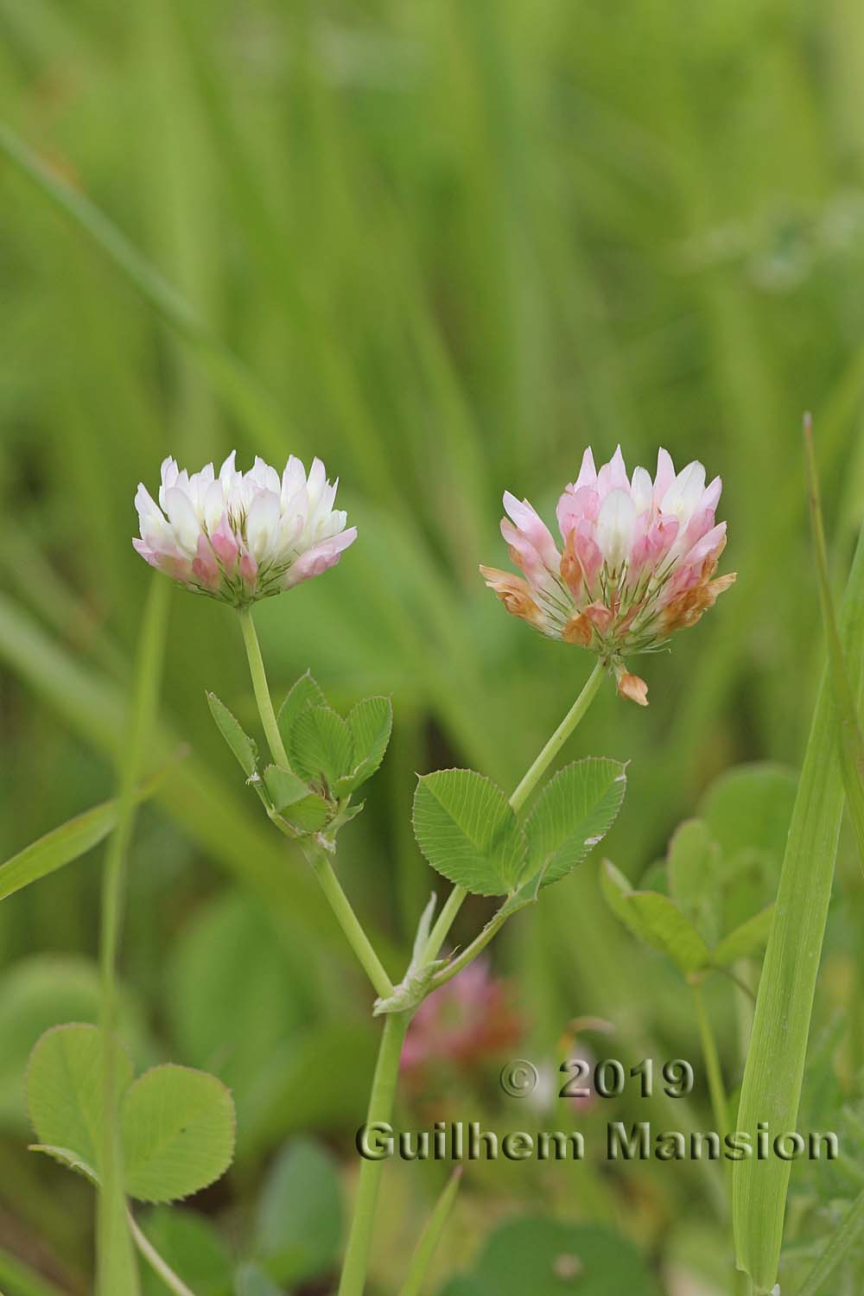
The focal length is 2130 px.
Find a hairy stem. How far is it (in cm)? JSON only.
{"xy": [314, 845], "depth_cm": 22.1}
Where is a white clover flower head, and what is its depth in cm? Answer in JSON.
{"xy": [618, 560], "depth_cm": 21.5}
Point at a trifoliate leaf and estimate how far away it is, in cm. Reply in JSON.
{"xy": [73, 1090], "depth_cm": 23.9}
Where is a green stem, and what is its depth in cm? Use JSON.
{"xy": [517, 803], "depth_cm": 22.3}
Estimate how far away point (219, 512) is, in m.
0.220
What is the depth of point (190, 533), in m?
0.217
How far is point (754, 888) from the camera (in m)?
0.280
